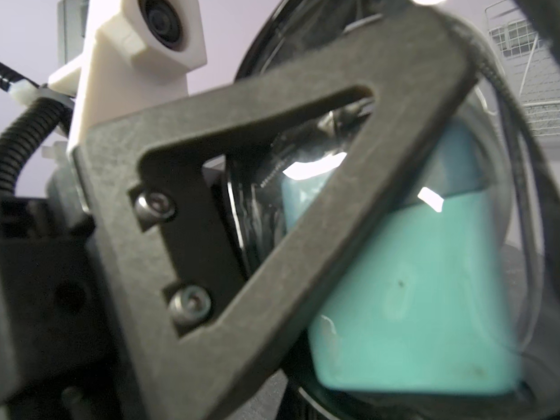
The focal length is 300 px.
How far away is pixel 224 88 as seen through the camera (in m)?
0.062

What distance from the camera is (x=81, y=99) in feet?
0.296

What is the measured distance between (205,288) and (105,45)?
7.4 centimetres

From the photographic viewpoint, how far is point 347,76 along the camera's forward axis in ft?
0.175

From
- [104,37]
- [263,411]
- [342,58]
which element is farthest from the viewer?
[263,411]

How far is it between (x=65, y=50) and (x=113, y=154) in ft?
0.193

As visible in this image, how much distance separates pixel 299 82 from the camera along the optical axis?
5.7 cm

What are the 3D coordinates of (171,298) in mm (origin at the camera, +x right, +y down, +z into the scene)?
(-20, 16, 59)

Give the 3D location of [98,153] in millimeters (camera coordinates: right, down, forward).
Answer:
(-36, -10, 65)

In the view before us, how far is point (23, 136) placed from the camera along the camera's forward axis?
92 millimetres

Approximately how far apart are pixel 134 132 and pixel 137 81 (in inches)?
1.72

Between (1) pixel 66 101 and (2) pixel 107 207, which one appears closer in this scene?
(2) pixel 107 207

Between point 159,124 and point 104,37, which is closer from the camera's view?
point 159,124

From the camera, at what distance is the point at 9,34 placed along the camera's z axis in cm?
46.0

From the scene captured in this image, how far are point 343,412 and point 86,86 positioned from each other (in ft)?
0.330

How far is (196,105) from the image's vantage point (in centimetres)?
6.3

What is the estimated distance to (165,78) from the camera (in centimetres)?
10.6

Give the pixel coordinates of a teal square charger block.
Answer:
(421, 296)
